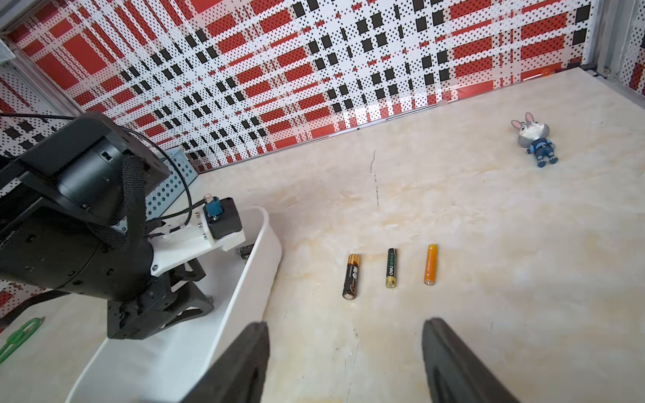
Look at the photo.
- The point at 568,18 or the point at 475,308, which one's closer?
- the point at 475,308
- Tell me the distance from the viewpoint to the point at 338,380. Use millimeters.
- approx. 238 millimeters
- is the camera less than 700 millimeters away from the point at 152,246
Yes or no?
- yes
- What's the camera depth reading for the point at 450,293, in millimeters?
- approx. 245 millimeters
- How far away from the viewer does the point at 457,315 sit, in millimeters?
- approx. 229 millimeters
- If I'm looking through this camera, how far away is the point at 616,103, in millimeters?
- approx. 315 millimeters
